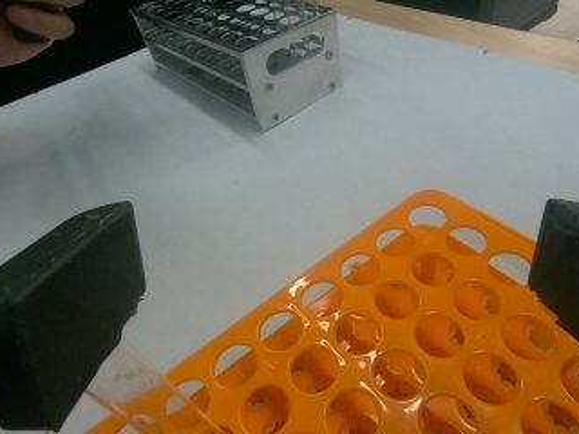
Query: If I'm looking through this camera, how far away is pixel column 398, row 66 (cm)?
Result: 39.8 centimetres
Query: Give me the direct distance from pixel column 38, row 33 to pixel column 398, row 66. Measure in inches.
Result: 12.5 inches
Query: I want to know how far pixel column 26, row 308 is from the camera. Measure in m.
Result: 0.057 metres
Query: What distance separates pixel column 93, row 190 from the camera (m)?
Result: 0.347 metres
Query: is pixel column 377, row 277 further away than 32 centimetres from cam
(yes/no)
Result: No
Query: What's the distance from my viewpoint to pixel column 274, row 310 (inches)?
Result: 6.7 inches
